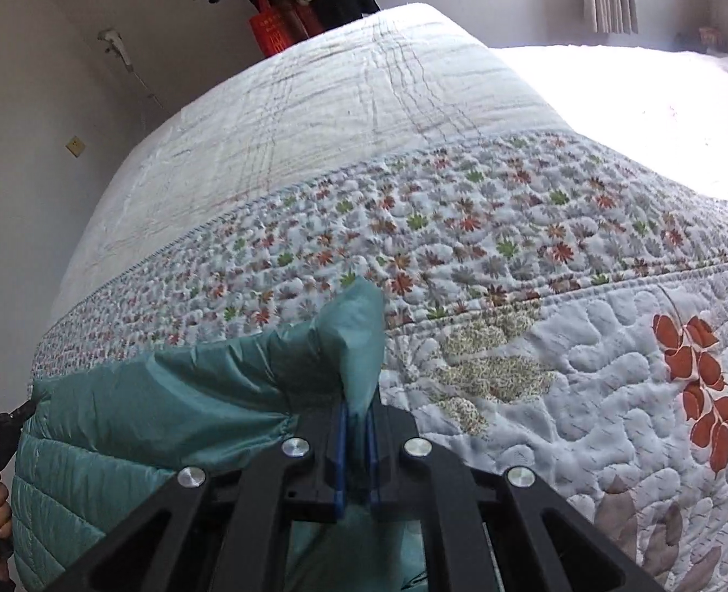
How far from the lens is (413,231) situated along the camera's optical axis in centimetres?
22.2

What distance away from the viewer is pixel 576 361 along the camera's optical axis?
143 mm

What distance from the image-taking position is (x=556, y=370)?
0.145 metres

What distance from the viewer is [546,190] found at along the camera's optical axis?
20.1cm

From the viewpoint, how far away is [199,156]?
1.550 ft

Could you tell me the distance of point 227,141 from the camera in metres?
0.450

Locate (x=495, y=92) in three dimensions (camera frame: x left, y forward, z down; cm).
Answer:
(-13.8, 28.2, -21.3)

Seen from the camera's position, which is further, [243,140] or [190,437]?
[243,140]

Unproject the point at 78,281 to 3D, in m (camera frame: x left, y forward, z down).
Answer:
(0.586, 0.498, -0.034)

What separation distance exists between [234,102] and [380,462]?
2.343 feet

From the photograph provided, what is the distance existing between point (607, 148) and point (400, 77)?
271mm

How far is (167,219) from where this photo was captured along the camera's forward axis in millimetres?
403

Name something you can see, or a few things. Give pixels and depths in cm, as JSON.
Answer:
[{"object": "bed", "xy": [464, 175], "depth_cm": 23.6}]

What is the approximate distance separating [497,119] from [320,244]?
199mm

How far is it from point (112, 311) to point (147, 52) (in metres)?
1.520

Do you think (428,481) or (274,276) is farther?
(274,276)

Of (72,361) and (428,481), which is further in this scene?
(72,361)

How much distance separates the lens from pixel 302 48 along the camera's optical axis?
1.991ft
